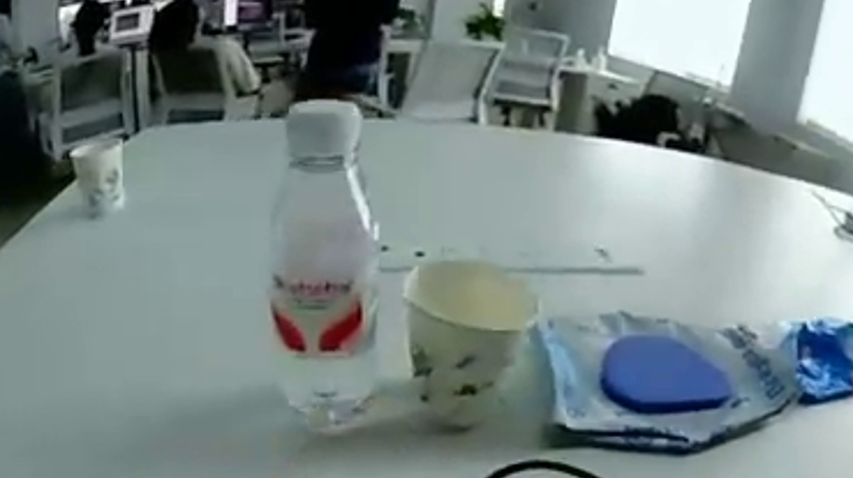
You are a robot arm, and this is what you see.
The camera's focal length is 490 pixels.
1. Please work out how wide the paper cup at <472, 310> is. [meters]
0.058 m.
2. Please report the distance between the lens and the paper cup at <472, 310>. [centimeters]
28.5 cm.
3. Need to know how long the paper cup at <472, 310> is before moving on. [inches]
3.8 in.
